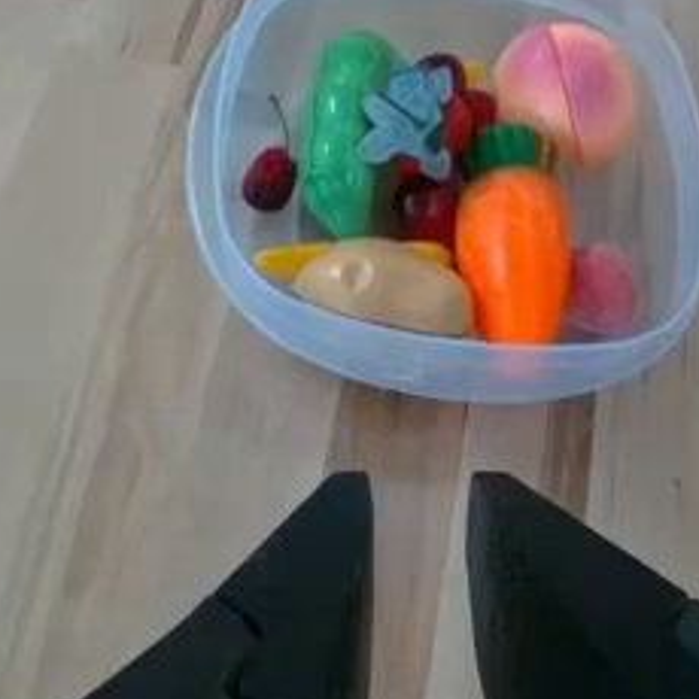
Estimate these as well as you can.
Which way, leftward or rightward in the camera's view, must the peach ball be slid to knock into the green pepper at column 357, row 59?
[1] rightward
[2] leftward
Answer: 2
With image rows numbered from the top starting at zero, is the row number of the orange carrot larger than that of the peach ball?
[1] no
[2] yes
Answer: 2
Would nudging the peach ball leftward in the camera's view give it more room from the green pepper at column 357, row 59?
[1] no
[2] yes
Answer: 1
